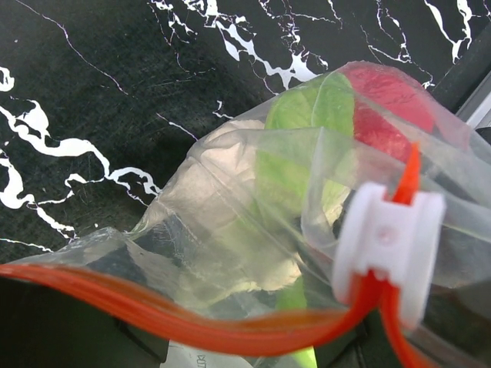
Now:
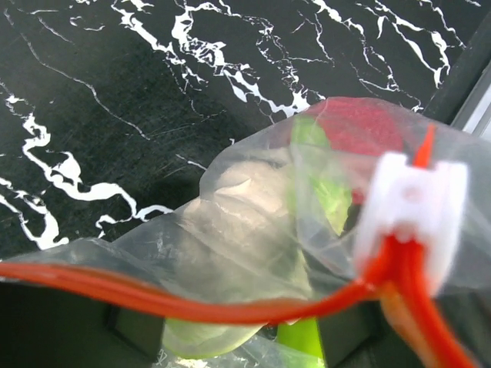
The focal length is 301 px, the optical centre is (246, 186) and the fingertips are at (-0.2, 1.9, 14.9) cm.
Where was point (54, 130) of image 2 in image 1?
[18, 74]
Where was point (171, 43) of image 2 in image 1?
out of view
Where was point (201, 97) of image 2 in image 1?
[188, 50]
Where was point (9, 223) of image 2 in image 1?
out of view
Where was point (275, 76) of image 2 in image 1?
[274, 34]
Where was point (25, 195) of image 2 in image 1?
out of view
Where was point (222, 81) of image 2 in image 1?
[214, 35]
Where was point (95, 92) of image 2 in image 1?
[67, 34]
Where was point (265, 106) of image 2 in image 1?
[259, 67]
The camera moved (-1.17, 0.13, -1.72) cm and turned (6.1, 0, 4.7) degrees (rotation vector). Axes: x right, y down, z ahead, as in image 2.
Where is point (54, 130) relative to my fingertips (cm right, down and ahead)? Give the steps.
Match in image 1: (18, 74)
Lens distortion: small
Corrected for the turn = (18, 74) rotated by (-6.1, 0, -4.7) degrees = (18, 127)
Disparity in x = 18 - 54 = -36 px
Pixels from centre = 18 - 246 = -228 px
Depth = (focal length * move right - pixels from centre * move ahead) / disparity = (301 * (-1.17) - (-228) * (-1.72)) / (-36) = (-352.17 - 392.16) / (-36) = -744.33 / (-36) = 20.7 cm
Right of the camera: about -13.4 cm
Down from the camera: about -3.9 cm
From the fingertips = (right, down, depth) - fingertips = (-13.4, -3.9, 20.7) - (-0.2, 1.9, 14.9) = (-13.2, -5.8, 5.8) cm
Would the fingertips close on that exact spot? no
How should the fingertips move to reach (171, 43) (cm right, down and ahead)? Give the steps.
Match in image 1: out of view, so can't triangulate
Depth by eye: about 23.1 cm
Right of the camera = (x - centre x) * depth / focal length = (171 - 246) * 23.1 / 301 = -5.8 cm
Down from the camera = (y - centre y) * depth / focal length = (43 - 186) * 23.1 / 301 = -11.0 cm
From the fingertips = (right, down, depth) - fingertips = (-5.8, -11.0, 23.1) - (-0.2, 1.9, 14.9) = (-5.6, -12.9, 8.2) cm
Would the fingertips close on that exact spot? no
